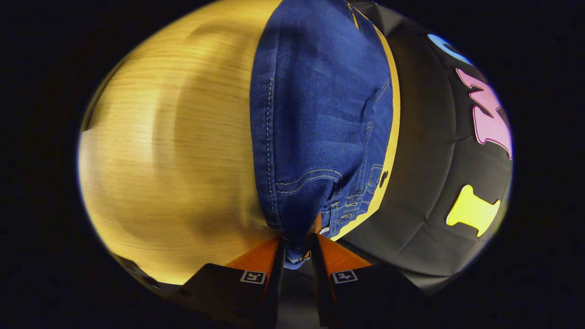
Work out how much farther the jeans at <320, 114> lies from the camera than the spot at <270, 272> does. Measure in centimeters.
4.4

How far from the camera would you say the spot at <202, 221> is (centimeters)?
8.6

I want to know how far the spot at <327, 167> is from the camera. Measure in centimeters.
13.6

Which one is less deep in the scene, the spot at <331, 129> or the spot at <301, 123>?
spot at <301, 123>

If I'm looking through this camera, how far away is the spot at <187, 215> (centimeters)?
7.7

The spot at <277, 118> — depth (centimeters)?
9.1

